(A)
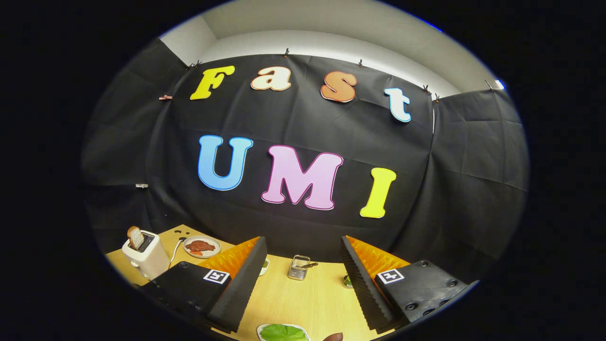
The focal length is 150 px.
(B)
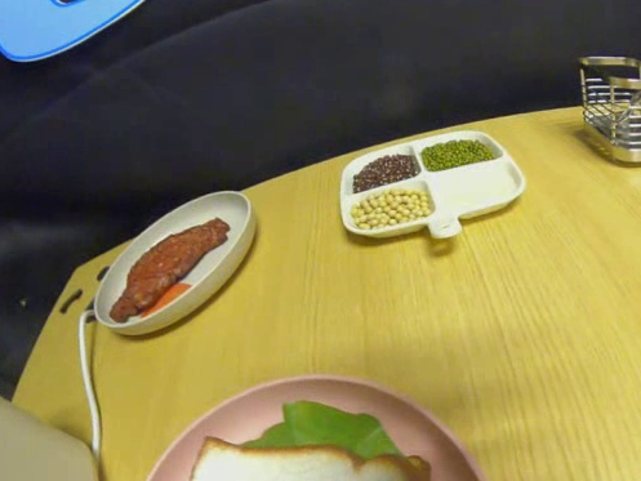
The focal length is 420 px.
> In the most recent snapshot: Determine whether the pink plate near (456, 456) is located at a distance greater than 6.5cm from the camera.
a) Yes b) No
a
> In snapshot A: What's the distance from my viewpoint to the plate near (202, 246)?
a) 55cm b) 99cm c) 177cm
a
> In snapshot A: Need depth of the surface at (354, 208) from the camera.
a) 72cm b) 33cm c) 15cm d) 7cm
a
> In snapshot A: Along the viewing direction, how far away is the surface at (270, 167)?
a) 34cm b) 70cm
b
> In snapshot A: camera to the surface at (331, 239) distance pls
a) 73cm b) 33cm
a
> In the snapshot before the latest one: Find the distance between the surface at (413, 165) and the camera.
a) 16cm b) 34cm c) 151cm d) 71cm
d
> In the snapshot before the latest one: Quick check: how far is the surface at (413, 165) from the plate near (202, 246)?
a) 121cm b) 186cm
a
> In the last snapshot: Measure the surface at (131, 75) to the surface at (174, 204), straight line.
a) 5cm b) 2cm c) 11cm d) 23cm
d
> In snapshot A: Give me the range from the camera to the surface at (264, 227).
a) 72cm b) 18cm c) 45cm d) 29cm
a
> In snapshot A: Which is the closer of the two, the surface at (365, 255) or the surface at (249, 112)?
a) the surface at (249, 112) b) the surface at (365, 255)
b
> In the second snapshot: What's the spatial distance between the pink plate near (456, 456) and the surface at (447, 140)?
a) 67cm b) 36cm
b
